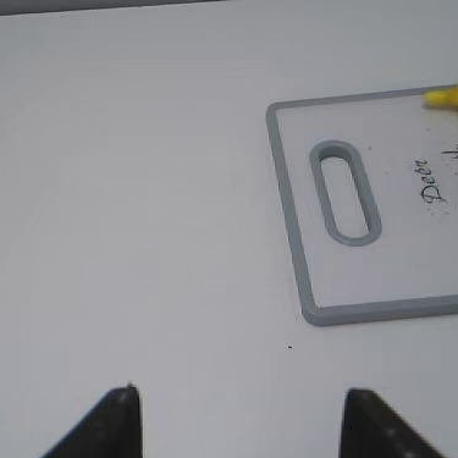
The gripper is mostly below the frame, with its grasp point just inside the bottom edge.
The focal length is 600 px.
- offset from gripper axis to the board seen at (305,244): Right by 5.1 cm, then down by 5.7 cm
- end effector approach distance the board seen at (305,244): 30.9 cm
